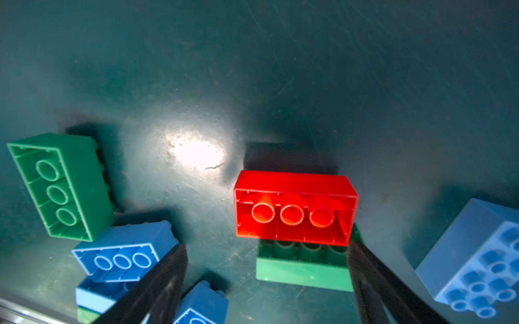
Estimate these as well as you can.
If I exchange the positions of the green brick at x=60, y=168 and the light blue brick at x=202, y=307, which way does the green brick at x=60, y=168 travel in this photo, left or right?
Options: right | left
right
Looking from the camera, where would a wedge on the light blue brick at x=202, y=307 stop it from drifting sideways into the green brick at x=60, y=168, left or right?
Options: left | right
left
